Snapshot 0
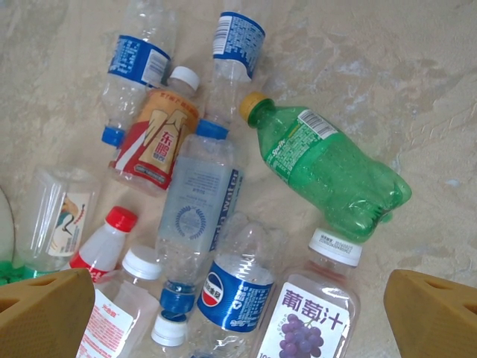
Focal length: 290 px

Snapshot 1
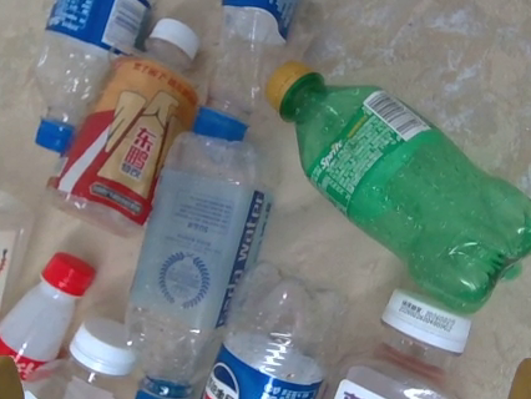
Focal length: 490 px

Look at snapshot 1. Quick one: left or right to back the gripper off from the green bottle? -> left
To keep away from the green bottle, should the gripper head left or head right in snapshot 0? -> left
